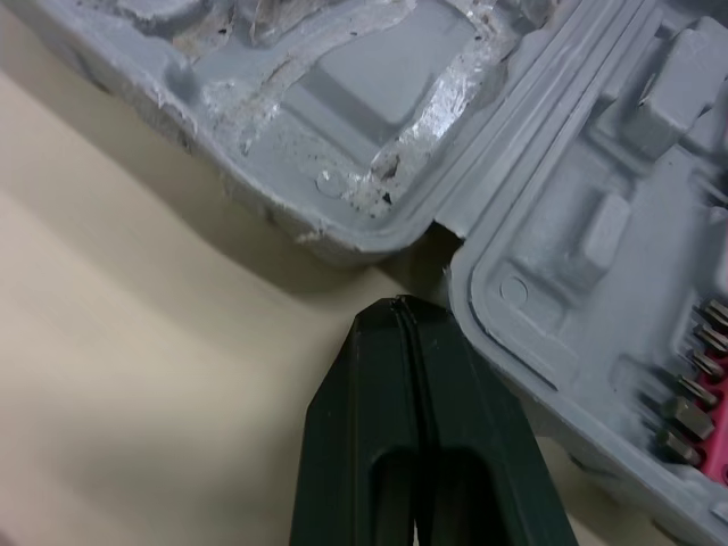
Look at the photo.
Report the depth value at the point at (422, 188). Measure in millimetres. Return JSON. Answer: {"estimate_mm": 95}
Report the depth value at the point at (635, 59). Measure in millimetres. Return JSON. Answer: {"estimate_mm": 127}
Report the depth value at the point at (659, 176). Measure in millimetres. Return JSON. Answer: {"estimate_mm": 126}
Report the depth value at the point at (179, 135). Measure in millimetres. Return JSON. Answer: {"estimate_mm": 85}
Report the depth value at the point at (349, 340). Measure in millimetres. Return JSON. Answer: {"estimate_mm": 77}
